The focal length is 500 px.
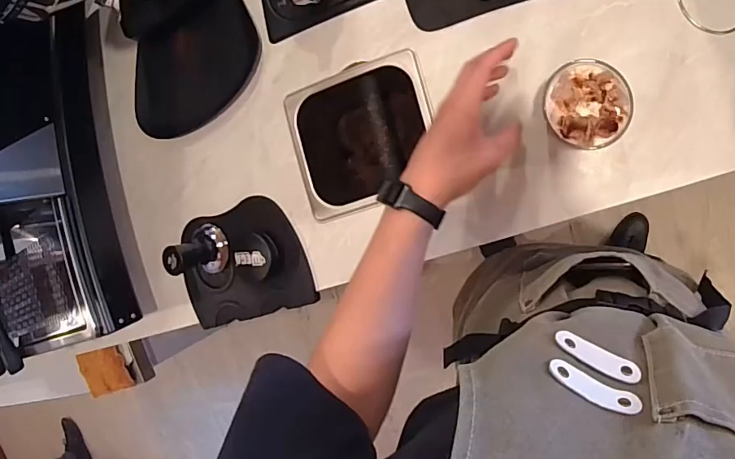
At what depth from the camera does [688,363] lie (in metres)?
0.28

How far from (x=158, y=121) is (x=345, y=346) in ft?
1.48

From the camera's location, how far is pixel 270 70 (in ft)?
1.98

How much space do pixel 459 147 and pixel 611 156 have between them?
179mm

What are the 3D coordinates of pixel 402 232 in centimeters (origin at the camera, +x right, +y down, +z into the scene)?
(3.1, 0.2, 45.0)

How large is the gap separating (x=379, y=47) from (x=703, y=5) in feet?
1.24

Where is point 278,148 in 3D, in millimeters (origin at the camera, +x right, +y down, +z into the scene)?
(-113, -98, 613)

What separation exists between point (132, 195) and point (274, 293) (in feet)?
0.94

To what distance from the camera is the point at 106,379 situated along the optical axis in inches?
36.86

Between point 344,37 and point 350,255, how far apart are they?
257 millimetres

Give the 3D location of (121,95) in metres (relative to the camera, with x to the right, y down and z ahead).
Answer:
(-0.398, -0.197, 0.696)

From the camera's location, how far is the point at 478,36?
513 millimetres

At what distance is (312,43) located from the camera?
0.58 metres

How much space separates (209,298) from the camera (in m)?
0.68

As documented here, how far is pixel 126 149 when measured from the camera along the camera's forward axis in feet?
2.31

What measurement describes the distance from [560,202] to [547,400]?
1.003 ft

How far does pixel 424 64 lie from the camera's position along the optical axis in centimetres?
53.6

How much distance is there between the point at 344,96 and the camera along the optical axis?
25.99 inches
